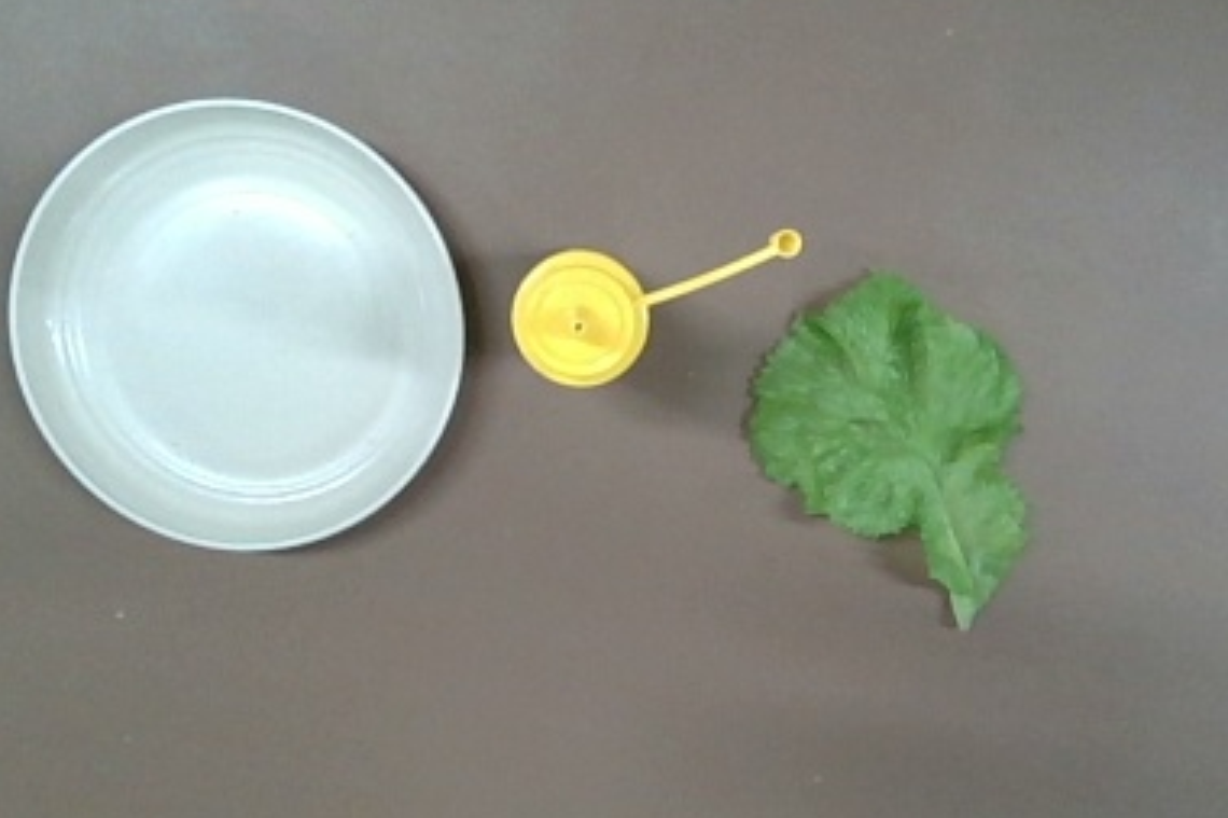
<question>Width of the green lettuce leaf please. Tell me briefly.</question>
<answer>14.6 cm</answer>
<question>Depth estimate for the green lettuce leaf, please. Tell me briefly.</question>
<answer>That's 57.7 cm.</answer>
